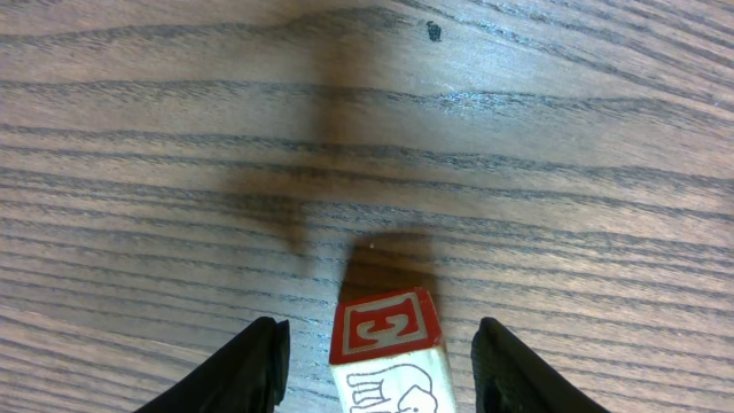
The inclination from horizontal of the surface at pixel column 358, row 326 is 88°.
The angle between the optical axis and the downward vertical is 16°.
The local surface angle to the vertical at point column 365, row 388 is 88°.
